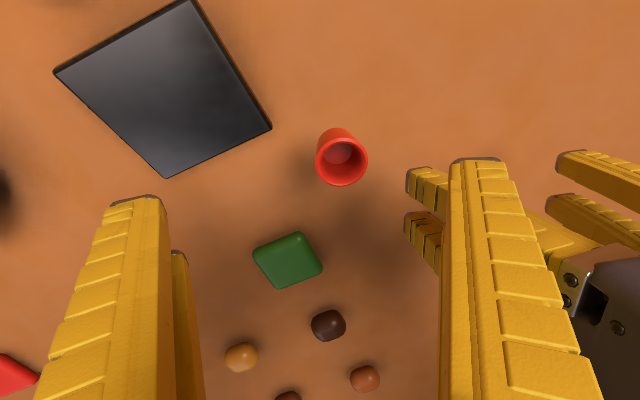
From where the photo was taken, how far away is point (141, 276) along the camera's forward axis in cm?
9.2

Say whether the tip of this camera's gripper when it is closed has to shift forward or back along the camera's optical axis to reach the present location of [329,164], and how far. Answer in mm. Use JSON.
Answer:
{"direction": "forward", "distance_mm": 54}

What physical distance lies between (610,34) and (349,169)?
0.741ft

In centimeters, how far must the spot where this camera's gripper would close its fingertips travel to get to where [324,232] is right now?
16.6

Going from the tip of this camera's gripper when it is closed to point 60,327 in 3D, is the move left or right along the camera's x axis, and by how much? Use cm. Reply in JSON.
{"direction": "left", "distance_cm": 5.7}

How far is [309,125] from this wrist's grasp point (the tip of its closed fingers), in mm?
129

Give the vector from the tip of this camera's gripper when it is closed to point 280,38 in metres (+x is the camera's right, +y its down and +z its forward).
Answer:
(-0.022, -0.119, 0.077)

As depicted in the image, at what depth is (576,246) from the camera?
0.371ft

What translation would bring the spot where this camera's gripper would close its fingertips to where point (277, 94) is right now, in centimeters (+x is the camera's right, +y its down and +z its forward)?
(-2.7, -8.7, 9.6)

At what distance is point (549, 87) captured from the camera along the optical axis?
256 mm

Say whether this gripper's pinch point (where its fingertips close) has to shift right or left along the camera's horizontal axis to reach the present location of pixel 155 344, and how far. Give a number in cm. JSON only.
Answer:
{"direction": "left", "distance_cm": 3.2}

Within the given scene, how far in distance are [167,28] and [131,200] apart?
0.12m

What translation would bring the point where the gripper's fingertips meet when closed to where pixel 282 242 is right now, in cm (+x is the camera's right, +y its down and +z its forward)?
(-3.0, 3.1, 15.2)

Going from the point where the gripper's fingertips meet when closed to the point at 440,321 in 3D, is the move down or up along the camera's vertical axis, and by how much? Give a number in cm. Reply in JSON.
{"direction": "down", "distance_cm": 3.1}

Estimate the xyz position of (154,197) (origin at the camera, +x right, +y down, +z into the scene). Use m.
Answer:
(-0.068, -0.001, 0.134)

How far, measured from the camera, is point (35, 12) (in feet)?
0.67

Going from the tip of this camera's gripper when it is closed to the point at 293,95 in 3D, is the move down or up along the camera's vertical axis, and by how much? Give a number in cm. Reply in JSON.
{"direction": "up", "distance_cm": 8.6}

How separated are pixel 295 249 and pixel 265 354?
0.18 m

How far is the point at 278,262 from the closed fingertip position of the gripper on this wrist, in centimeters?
17.1

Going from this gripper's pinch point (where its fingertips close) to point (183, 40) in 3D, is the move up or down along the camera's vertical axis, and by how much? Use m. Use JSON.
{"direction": "up", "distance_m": 0.104}
